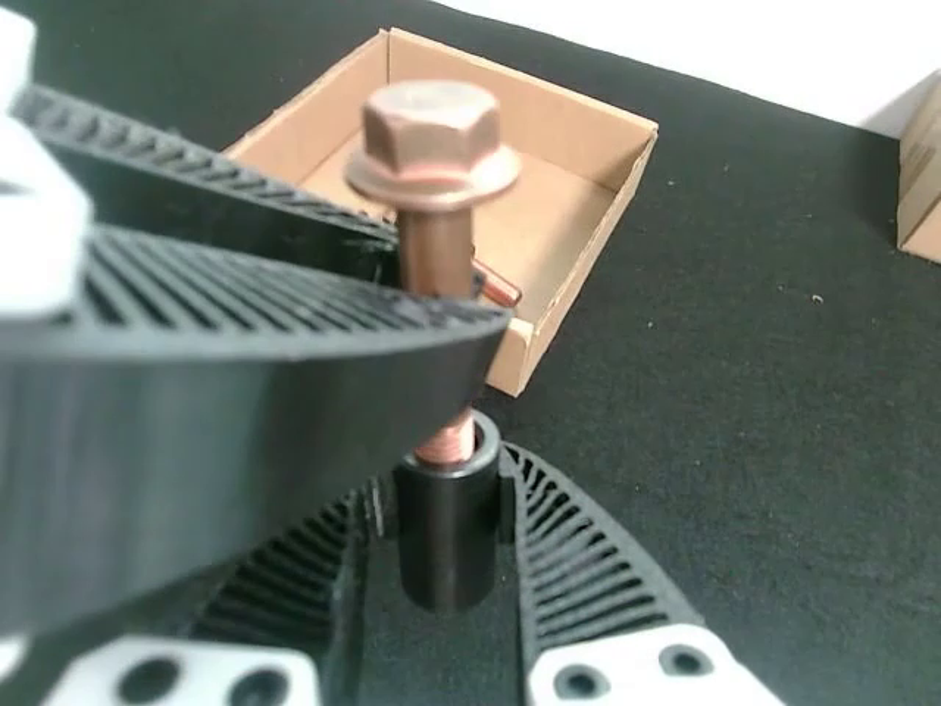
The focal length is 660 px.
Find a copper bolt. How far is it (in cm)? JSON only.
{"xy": [433, 158], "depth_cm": 7.0}
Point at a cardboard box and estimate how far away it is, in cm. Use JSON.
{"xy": [582, 147], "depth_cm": 34.4}
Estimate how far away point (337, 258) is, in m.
0.10
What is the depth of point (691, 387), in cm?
28.3
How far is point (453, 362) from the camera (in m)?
0.08
